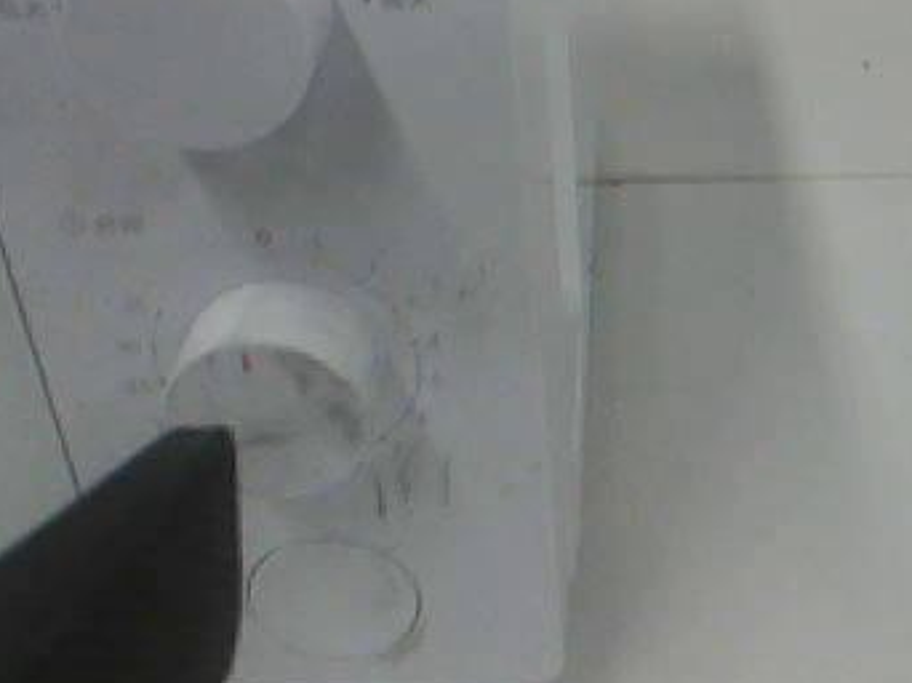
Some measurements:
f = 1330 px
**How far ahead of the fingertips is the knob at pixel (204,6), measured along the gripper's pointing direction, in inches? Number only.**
3.6

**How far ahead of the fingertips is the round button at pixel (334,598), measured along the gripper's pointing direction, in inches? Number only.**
5.1

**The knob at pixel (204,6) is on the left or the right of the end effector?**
left

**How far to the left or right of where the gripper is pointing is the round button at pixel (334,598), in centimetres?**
5.9 to the left

